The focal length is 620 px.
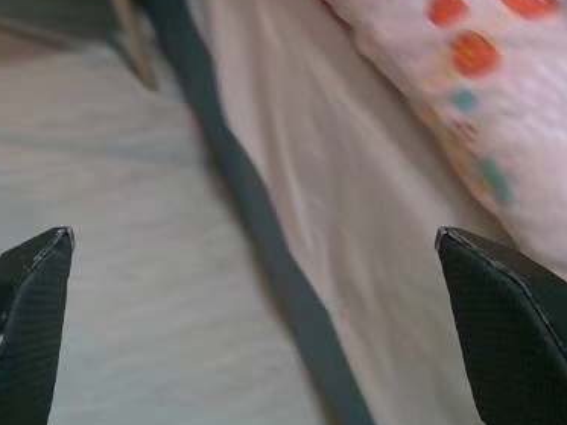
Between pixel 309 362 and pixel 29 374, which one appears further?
pixel 309 362

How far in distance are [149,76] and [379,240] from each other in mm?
611

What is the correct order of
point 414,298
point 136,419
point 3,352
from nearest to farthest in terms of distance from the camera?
point 3,352, point 414,298, point 136,419

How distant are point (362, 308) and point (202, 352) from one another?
0.321 m

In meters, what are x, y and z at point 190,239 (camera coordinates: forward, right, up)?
(0.877, -0.132, -0.037)

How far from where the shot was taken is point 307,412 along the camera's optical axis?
823mm

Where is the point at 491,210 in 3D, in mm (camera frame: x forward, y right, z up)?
(420, 134, 3)

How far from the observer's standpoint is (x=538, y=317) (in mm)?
86

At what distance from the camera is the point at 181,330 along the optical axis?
826 mm

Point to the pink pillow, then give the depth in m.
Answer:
(478, 40), 0.399 m

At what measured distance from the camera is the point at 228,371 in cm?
81.9

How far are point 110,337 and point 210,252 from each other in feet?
0.591

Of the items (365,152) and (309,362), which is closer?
(365,152)

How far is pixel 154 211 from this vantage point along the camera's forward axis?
0.885 meters

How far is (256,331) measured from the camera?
843mm

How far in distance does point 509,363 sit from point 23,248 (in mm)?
75

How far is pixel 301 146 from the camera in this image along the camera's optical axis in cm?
61.0

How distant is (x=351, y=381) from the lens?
67.9cm
